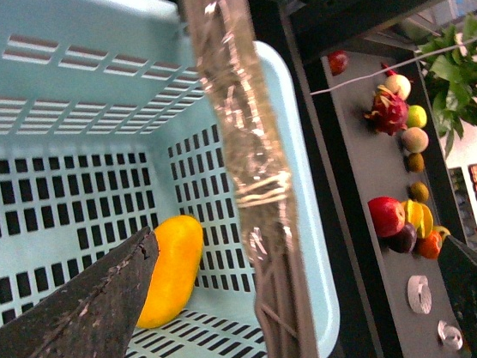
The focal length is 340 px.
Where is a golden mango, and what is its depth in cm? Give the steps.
Location: (171, 270)
Edge pixels: (162, 325), (183, 214)
Apparent size = √((183 - 162)² + (325 - 214)²) = 113 px
True size ≈ 11.5 cm
Distance from the camera = focal length × true size / apparent size = 340 × 11.5 / 113 = 34.6 cm
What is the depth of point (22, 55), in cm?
19.1
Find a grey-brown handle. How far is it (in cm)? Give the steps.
Location: (248, 165)
Edge pixels: (231, 177), (287, 164)
Apparent size = √((287 - 231)² + (177 - 164)²) = 57 px
True size ≈ 1.6 cm
Distance from the camera = focal length × true size / apparent size = 340 × 1.6 / 57 = 9.5 cm
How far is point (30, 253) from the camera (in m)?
0.31
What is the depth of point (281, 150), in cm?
9.4
